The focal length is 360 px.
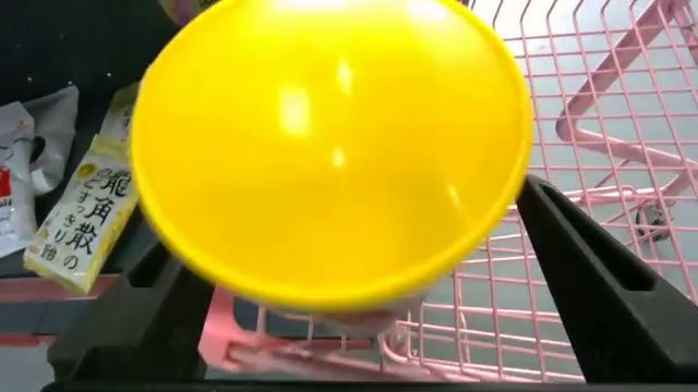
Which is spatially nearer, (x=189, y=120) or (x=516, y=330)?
(x=189, y=120)

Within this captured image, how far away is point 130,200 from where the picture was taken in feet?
1.437

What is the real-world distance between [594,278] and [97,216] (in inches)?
20.08

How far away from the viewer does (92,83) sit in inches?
21.76

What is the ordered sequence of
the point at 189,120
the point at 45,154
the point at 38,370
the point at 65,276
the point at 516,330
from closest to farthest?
the point at 189,120 → the point at 65,276 → the point at 45,154 → the point at 516,330 → the point at 38,370

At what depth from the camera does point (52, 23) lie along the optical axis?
0.457 metres

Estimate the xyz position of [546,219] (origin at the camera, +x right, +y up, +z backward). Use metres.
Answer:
(0.056, -0.006, -0.101)

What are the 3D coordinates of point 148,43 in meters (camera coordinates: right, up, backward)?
(-0.266, 0.207, -0.478)

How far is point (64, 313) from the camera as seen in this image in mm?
904

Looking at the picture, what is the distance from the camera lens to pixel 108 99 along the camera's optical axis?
0.569 meters

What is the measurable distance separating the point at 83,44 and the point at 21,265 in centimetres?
30.2

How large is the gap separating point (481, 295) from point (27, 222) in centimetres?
82.0

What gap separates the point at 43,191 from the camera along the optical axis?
492mm

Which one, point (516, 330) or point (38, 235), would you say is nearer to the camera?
point (38, 235)

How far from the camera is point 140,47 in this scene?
484 mm

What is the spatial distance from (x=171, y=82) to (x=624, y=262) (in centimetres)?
10.3

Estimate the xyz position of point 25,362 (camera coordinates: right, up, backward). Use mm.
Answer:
(-886, -453, -994)

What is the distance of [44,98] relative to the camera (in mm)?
558

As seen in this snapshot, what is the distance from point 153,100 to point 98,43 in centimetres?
54.8

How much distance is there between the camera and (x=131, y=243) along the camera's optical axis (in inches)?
17.22

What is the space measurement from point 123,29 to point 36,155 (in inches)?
8.78

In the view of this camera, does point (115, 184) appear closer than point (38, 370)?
Yes

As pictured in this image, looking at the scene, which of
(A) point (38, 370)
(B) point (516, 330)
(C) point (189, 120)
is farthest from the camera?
(A) point (38, 370)
